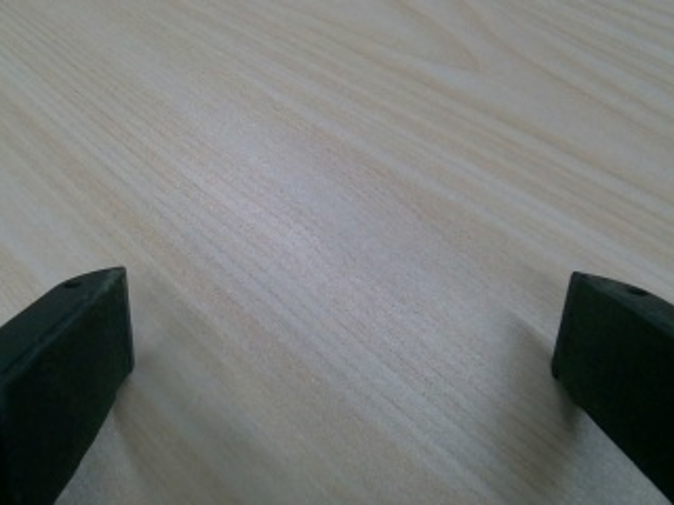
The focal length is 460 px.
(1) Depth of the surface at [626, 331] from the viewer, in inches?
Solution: 2.9 inches
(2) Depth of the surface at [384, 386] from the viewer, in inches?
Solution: 3.9 inches
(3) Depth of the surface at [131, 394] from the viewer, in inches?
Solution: 3.6 inches
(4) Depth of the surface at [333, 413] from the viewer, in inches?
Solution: 3.7 inches
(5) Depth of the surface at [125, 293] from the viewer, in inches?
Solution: 3.1 inches
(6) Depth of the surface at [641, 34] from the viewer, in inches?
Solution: 6.2 inches
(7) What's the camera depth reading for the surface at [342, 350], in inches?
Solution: 4.0 inches
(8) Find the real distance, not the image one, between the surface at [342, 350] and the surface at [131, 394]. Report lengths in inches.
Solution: 1.8 inches
